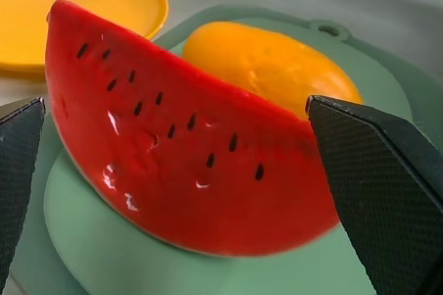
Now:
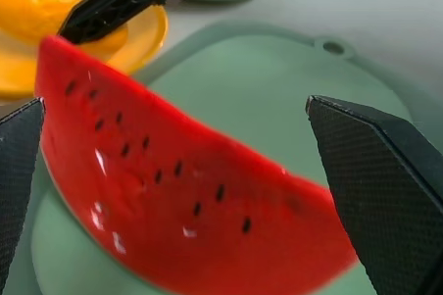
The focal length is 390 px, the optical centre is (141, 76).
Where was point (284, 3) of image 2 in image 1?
out of view
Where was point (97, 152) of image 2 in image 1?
[109, 113]
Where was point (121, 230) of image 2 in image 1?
[133, 189]
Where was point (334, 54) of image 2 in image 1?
[330, 36]
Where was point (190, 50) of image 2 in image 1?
[190, 31]
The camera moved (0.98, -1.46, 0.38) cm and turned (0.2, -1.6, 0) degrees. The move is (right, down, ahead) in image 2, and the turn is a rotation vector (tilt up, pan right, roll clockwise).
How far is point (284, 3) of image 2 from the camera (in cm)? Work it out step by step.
Match in image 1: out of view, so can't triangulate
Depth by eye: about 40.0 cm
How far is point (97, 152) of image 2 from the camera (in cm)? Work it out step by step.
Match in image 1: (109, 113)
Lens distortion: small
Without the rotation = (109, 113) rotated by (-0.2, 1.6, 0) degrees = (120, 114)
Shift in y = 114 - 152 = -38 px
Pixels from centre = 114 - 76 = 38 px
Depth = (focal length * move down - pixels from centre * move ahead) / shift = (390 * (-1.46) - 38 * 0.38) / (-38) = (-569.4 - 14.44) / (-38) = -583.84 / (-38) = 15.4 cm
